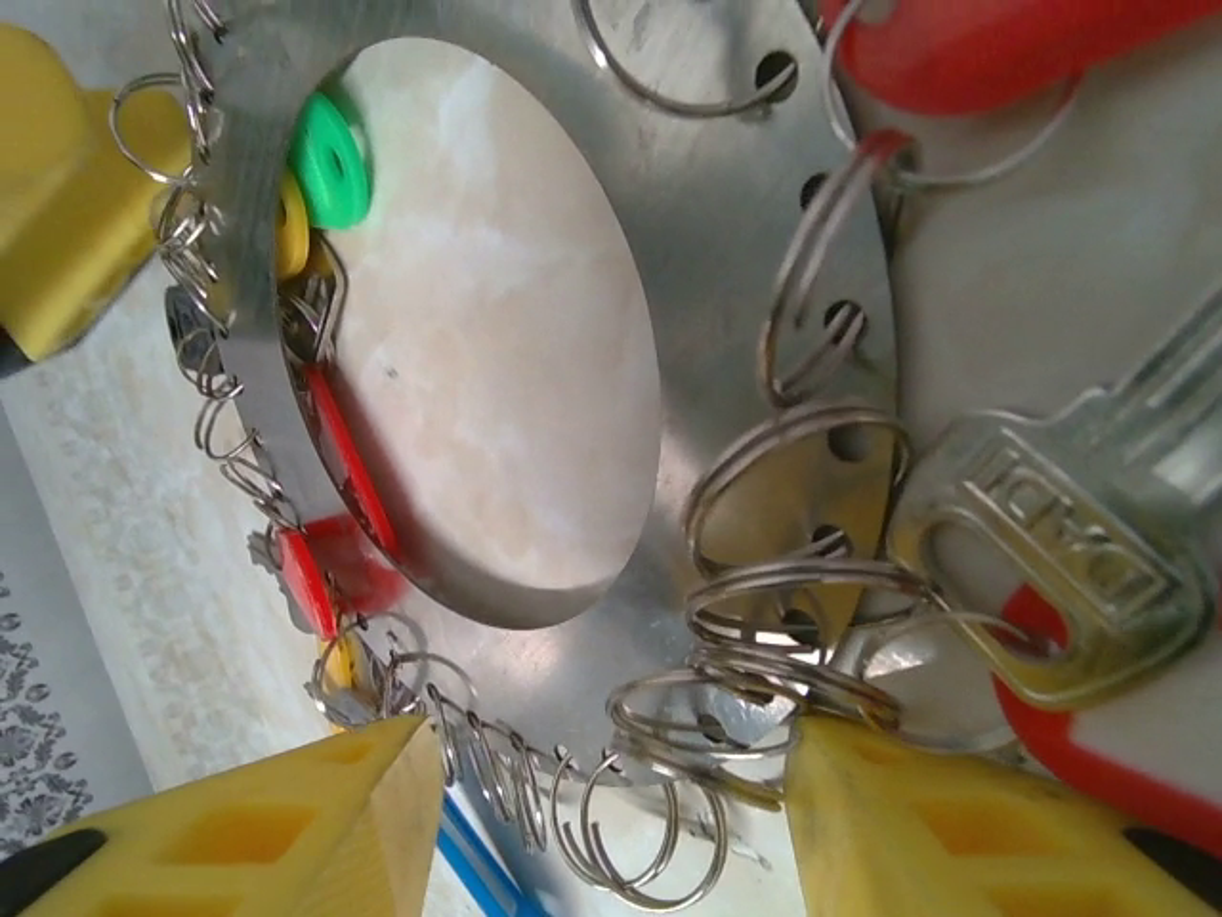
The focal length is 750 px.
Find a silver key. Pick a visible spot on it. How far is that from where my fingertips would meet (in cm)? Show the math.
Where the fingertips would meet: pixel (616, 750), depth ≈ 9.3 cm
Silver key: pixel (1096, 495), depth ≈ 6.2 cm
Forward = object depth − fingertip depth = 6.2 − 9.3 = -3.1 cm
Right of the fingertips ≈ 4.0 cm
Down from the fingertips ≈ -3.3 cm
Total distance = √(forward² + right² + down²) = √((-3.1)² + 4.0² + (-3.3)²) = 6.0 cm
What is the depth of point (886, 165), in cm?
6.6
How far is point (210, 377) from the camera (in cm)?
17.3
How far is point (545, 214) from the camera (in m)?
0.097
